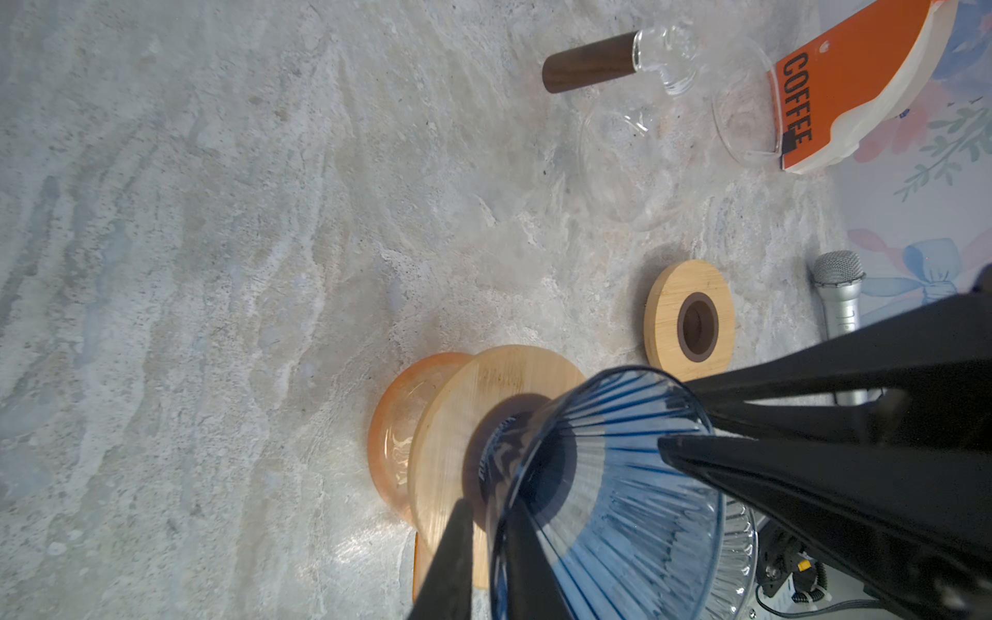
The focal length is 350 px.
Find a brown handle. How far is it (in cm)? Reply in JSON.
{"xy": [594, 63], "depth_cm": 21.9}
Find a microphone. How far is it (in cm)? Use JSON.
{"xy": [838, 274], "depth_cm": 44.2}
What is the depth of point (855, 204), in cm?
54.2
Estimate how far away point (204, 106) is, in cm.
18.5
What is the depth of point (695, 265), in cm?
32.5
